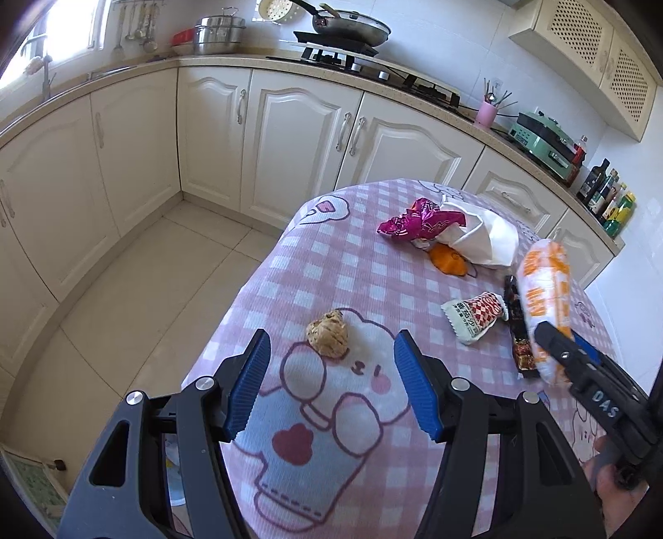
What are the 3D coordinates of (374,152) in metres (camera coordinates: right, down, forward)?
(0.138, -0.376, 0.756)

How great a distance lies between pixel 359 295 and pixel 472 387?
0.108 meters

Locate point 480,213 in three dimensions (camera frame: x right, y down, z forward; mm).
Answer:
(154, -59, 228)

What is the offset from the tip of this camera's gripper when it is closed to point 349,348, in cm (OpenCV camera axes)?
(1.1, 1.1, 1.5)

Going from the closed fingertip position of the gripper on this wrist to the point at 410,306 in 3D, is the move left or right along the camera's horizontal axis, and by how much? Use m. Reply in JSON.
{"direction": "right", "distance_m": 0.057}

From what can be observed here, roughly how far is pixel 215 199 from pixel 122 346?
78.9cm

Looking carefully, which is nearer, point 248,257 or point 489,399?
point 489,399

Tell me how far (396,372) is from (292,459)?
0.078 meters

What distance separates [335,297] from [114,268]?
1158 millimetres

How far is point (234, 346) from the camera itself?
13.1 cm

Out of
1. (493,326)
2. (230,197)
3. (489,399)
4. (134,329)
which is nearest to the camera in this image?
(489,399)

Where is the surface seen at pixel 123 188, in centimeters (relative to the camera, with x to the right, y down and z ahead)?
(-85.7, -33.6, 75.7)

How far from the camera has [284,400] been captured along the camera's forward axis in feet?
0.374

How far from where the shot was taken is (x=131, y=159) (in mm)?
725

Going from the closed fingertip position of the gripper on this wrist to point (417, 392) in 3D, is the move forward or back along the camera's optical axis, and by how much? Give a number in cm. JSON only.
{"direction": "back", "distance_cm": 4.5}

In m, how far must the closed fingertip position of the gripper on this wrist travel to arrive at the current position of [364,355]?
0.028

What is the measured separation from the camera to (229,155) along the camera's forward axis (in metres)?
0.927

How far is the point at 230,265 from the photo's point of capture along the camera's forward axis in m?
1.015

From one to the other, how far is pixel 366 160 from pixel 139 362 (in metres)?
1.025

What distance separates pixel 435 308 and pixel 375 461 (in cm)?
12.0

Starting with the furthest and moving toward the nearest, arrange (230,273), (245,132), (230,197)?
(230,197) → (230,273) → (245,132)

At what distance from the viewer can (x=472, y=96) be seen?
0.879 meters

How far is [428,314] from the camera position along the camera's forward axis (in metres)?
0.176

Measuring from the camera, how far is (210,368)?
0.411 feet

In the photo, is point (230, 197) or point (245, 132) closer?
point (245, 132)

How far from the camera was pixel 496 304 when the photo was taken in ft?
0.620
